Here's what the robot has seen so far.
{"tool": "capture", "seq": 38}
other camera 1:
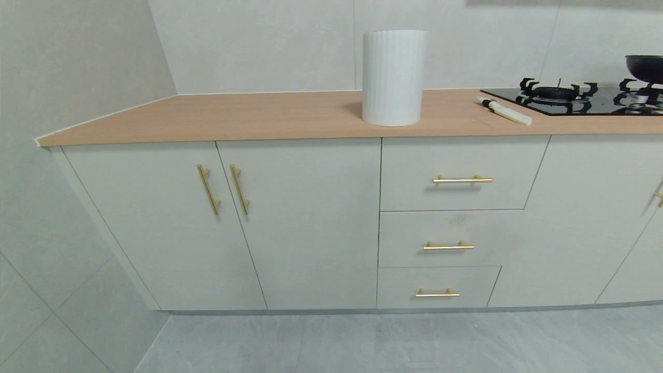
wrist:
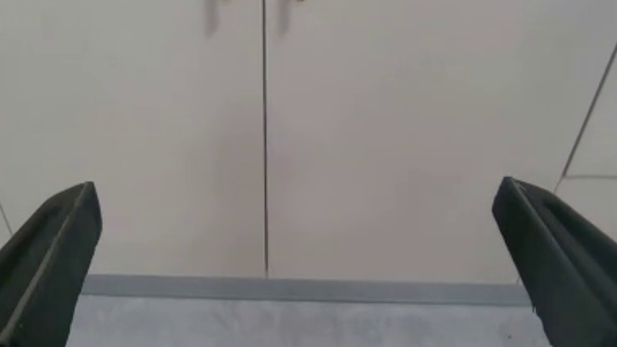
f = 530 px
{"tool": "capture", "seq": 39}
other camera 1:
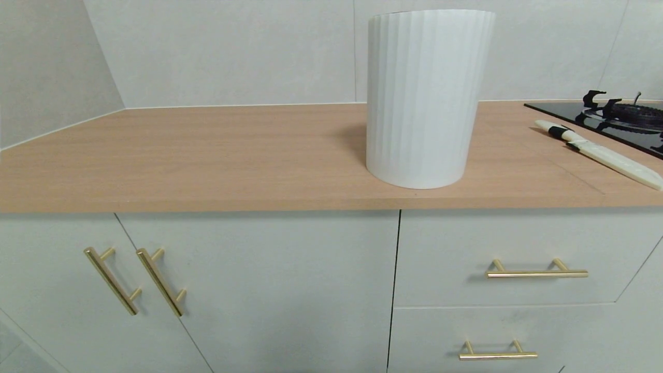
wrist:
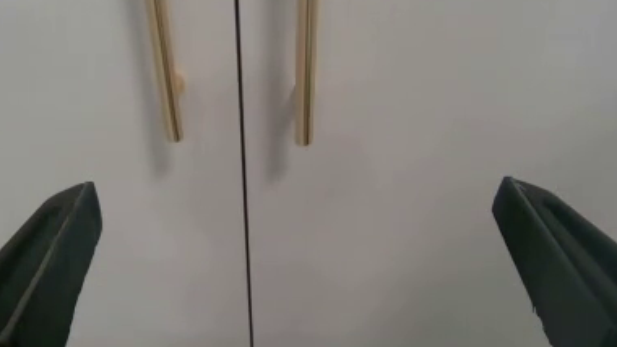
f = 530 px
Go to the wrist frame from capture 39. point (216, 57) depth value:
0.327 m.
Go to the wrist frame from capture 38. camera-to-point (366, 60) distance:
0.682 m.
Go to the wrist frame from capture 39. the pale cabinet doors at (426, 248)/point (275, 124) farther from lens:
The pale cabinet doors at (426, 248).
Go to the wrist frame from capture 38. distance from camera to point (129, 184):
0.780 m.
